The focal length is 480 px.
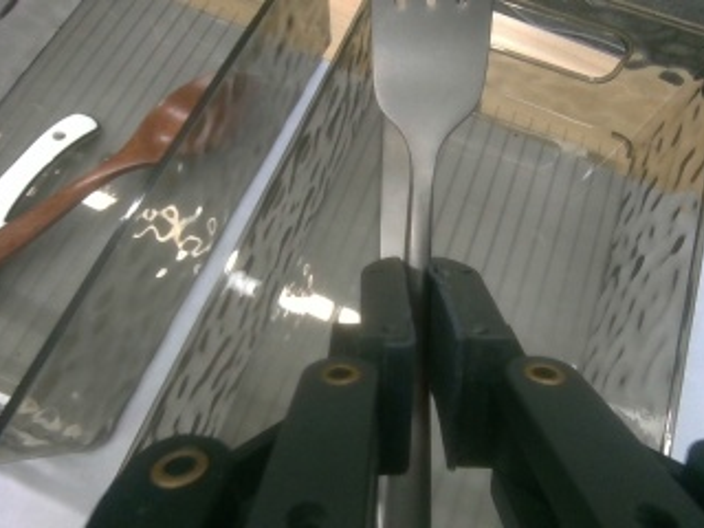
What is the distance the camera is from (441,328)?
0.283ft

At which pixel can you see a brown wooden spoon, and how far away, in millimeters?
[73,199], 235 millimeters

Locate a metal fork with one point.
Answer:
(425,100)

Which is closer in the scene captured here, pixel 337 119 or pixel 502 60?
pixel 337 119

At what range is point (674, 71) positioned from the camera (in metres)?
0.214

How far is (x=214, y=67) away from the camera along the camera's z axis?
28.0 cm

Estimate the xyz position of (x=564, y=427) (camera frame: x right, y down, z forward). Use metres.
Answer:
(0.027, 0.021, 0.059)

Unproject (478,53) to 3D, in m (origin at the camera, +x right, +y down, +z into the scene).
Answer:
(0.033, -0.054, 0.121)

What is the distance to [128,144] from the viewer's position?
0.802 ft

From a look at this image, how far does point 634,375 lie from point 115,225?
0.816 ft

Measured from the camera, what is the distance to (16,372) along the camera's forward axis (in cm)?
22.8

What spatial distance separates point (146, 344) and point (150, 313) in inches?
0.67

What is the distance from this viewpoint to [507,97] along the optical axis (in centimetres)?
26.5

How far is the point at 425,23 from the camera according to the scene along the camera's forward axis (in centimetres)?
12.2

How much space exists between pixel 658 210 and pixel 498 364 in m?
0.175

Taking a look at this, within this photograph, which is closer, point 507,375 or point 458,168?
point 507,375

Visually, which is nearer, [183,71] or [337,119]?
[337,119]

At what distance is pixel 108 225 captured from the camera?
25.0 cm

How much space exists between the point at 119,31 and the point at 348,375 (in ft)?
0.975
